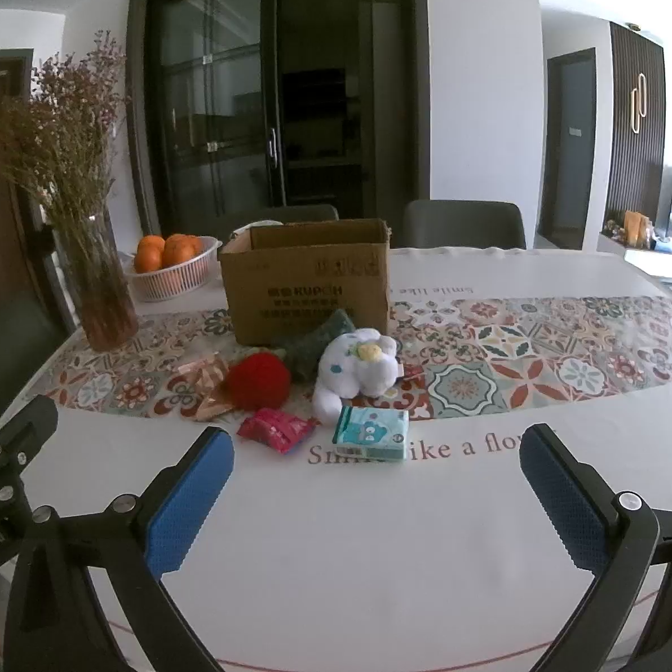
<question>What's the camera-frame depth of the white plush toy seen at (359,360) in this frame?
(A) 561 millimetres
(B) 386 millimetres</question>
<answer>(B)</answer>
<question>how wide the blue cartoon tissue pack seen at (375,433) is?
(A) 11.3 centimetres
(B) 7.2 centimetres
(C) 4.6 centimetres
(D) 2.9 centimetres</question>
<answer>(B)</answer>
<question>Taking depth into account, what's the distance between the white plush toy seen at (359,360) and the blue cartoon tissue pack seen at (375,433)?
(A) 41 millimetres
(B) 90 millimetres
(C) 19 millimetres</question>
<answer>(B)</answer>
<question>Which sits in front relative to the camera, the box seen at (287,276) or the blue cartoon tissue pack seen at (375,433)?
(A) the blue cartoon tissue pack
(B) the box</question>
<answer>(A)</answer>
